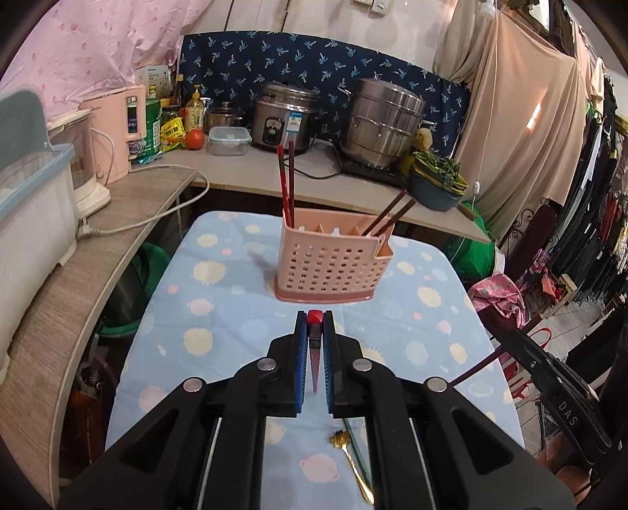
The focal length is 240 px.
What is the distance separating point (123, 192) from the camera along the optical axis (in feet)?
1.410

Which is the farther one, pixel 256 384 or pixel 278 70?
pixel 278 70

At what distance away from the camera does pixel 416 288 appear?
500 millimetres

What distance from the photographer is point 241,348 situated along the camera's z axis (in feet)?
1.054

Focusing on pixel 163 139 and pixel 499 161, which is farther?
pixel 499 161

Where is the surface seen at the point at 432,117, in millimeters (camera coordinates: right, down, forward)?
(583, -679, 957)

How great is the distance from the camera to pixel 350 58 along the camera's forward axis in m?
0.813

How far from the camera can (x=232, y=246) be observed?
48.2 centimetres

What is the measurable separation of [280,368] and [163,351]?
1.017ft

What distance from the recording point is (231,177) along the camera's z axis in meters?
0.636

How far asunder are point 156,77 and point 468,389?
1.427 metres

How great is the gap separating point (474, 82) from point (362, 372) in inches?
54.38

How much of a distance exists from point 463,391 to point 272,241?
0.493 metres

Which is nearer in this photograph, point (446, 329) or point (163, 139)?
point (446, 329)

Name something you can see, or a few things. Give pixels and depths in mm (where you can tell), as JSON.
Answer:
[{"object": "red chopstick", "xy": [315, 353]}, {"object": "pink perforated utensil holder", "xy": [332, 263], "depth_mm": 364}, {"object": "gold spoon", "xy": [353, 463]}, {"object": "bench", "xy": [220, 306], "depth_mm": 368}]

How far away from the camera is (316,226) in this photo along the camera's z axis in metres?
0.391

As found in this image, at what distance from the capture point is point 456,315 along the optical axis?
458 millimetres

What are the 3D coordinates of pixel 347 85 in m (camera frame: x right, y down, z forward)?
(0.151, -0.779, 0.910)
